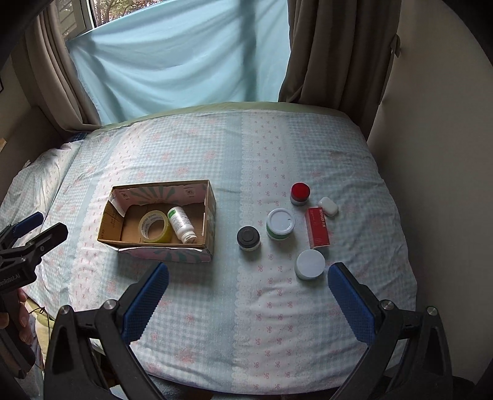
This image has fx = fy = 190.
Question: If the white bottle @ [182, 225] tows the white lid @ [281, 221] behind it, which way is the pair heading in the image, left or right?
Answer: left

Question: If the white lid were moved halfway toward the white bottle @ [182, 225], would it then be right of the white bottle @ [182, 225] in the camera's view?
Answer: yes

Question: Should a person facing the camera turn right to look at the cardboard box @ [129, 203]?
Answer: yes

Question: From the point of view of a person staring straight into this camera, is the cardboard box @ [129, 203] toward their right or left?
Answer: right

